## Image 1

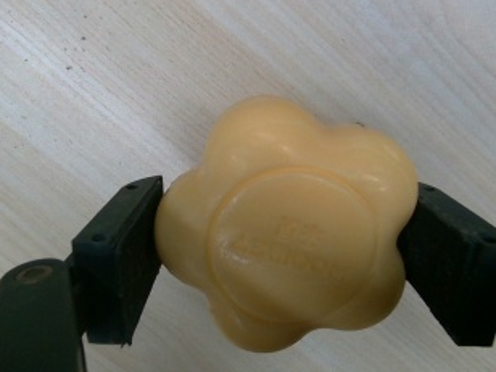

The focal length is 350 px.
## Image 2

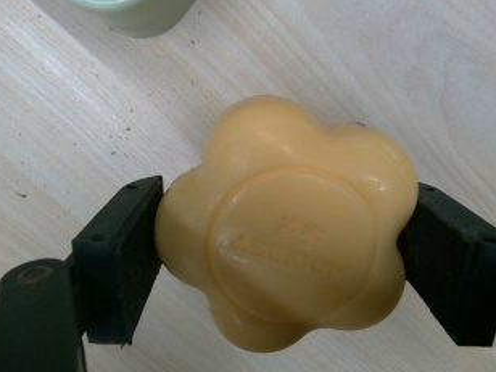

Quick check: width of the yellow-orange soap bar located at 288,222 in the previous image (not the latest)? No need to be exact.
0.06m wide.

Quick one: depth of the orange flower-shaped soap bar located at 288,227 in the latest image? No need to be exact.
About 0.07m from the camera.

